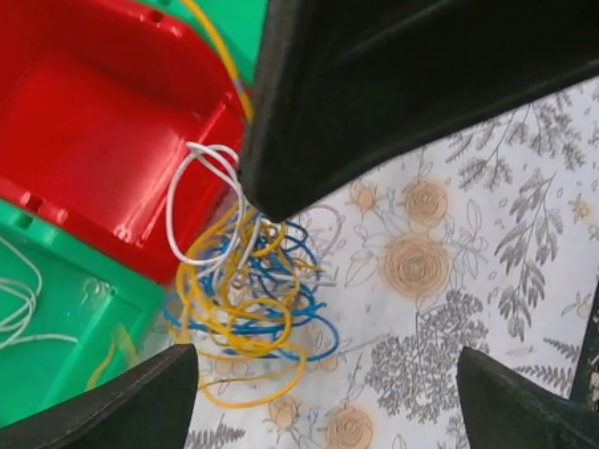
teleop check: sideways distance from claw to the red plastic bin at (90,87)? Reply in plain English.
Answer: The lateral move that lines the hand up with the red plastic bin at (90,87) is 0.160m to the left.
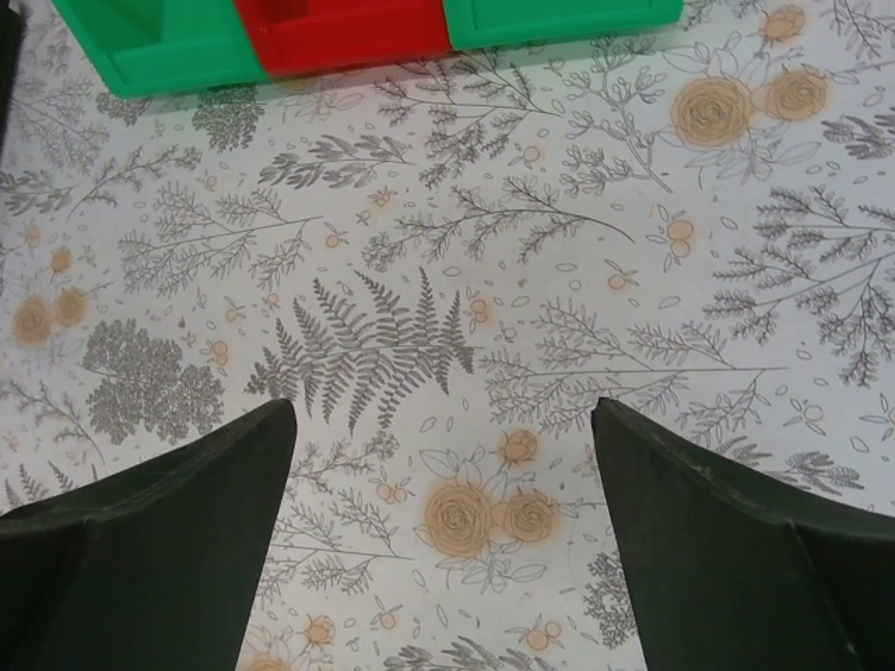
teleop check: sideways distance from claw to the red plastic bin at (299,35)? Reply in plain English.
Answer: The lateral move that lines the hand up with the red plastic bin at (299,35) is 0.087m to the left.
